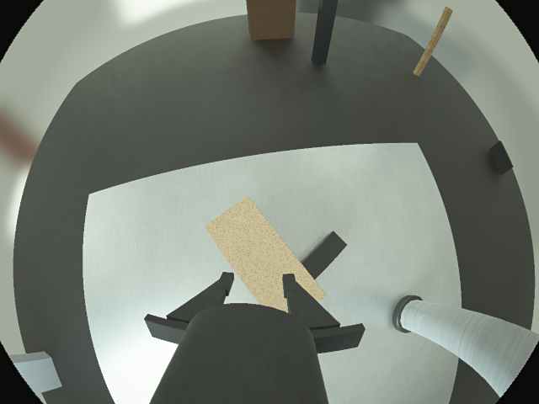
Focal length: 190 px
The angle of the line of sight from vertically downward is 20°.
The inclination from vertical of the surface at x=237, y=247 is 90°.
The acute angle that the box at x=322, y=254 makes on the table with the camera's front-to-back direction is 50°.
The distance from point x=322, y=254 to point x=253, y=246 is 14 cm.
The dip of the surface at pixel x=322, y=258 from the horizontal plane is 0°.
